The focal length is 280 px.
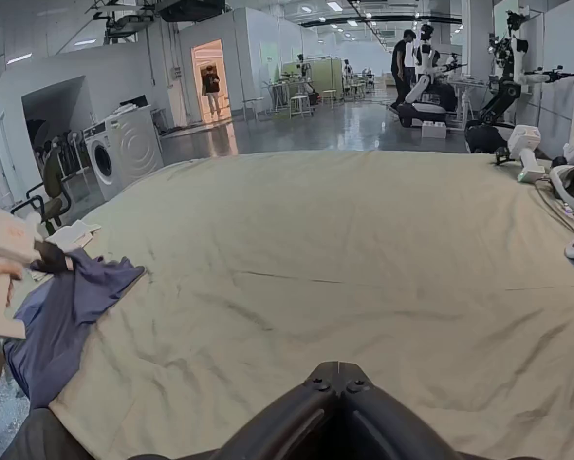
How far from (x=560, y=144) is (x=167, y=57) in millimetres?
8701

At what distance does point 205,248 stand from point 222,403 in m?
0.35

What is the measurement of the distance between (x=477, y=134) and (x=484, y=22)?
4.07m

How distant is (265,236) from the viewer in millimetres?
577

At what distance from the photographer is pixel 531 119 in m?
2.38

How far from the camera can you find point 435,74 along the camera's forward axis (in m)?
3.10

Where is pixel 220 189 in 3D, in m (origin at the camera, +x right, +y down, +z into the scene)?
(-0.216, -0.128, 0.876)

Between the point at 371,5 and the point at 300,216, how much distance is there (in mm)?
8123

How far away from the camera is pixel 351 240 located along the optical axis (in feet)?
1.69

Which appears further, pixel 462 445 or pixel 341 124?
pixel 341 124

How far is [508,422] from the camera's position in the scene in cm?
17.3

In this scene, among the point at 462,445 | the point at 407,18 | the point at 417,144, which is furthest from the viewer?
the point at 407,18

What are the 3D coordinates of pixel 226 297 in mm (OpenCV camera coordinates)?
(-101, 107, 435)

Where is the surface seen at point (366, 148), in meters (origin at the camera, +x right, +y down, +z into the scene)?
(0.866, -0.923, 2.933)

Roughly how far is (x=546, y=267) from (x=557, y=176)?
413 millimetres

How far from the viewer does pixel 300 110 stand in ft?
19.08

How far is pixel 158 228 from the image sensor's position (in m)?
0.71

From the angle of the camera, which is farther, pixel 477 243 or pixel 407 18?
pixel 407 18

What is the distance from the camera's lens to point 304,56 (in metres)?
6.45

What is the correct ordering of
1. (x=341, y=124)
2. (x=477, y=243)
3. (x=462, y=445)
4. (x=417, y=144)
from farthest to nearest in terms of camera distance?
(x=341, y=124)
(x=417, y=144)
(x=477, y=243)
(x=462, y=445)

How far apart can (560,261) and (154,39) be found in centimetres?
902.6

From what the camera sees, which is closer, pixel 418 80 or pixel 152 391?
pixel 152 391

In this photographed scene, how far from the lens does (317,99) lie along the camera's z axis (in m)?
6.53
